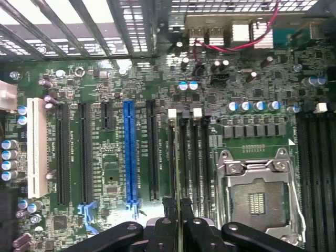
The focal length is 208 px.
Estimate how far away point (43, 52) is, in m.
0.179
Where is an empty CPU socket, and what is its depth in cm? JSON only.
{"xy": [257, 199], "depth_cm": 19.2}
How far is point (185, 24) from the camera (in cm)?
17.5
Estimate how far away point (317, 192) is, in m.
0.195
